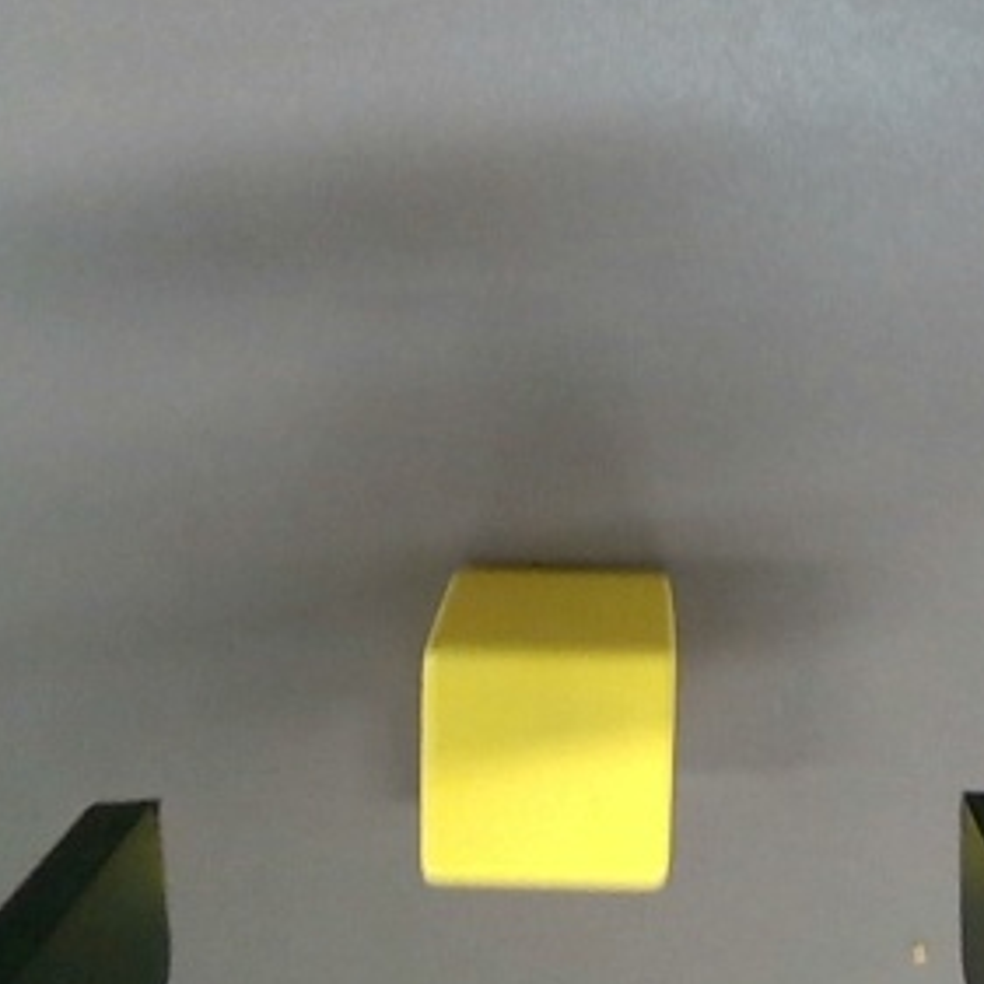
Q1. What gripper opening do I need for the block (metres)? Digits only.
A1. 0.049

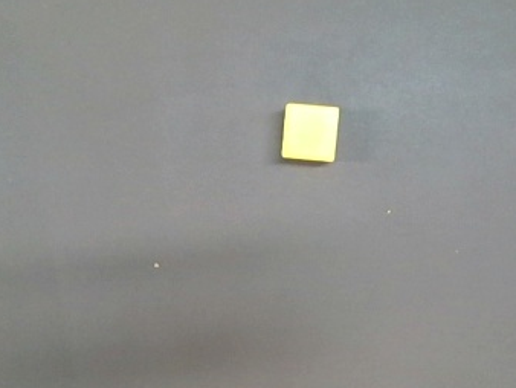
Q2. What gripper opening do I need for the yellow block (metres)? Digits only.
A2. 0.053

